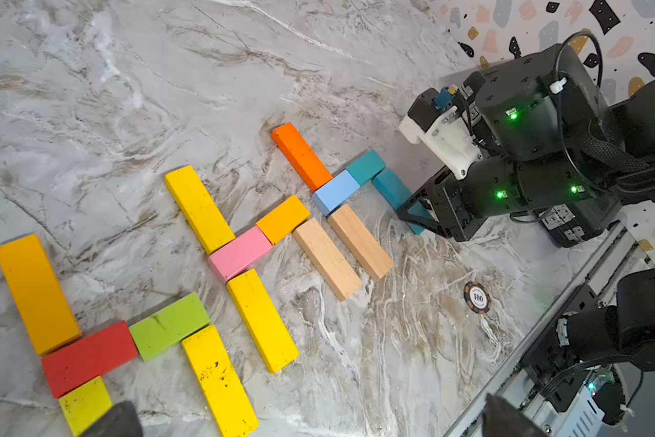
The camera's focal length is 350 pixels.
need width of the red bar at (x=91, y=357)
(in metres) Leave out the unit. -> 0.030
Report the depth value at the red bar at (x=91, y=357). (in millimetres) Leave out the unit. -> 269
